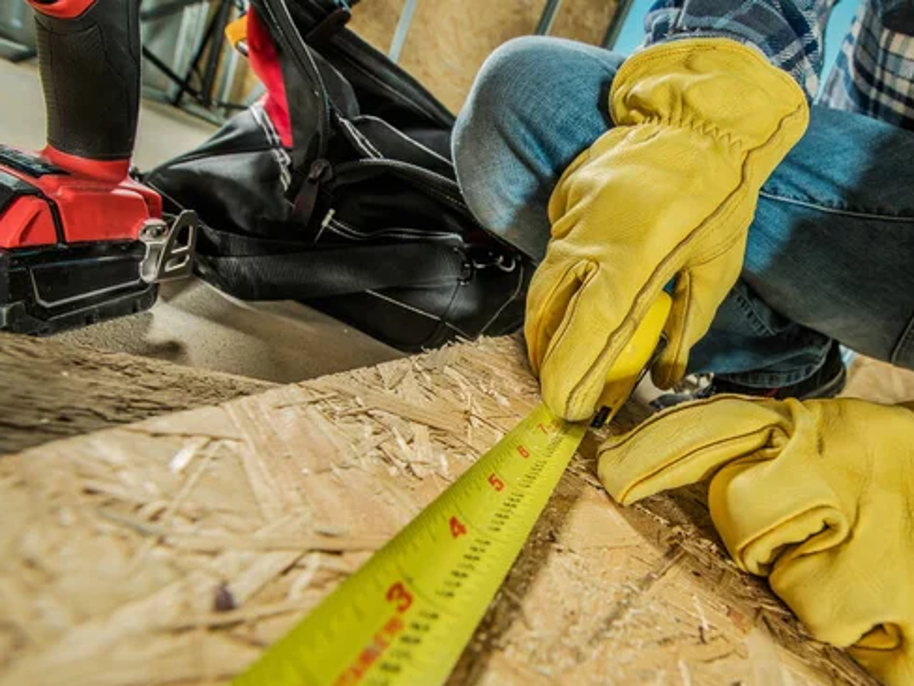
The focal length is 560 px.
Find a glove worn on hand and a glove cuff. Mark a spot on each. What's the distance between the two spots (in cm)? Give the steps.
Glove worn on hand: at (656, 212), depth: about 28.8 cm
Glove cuff: at (710, 92), depth: about 30.6 cm
Gap in the image plane: about 7.8 cm
Depth gap = 30.6 - 28.8 = 1.8 cm
Straight-line distance = sqrt(gap in the image plane^2 + depth gap^2) = sqrt(7.8^2 + 1.8^2) = 8.0 cm
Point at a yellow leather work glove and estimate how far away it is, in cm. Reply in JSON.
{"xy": [909, 531], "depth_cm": 22.3}
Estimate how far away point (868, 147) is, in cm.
37.6
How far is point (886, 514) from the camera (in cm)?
22.4
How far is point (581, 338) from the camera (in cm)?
28.7
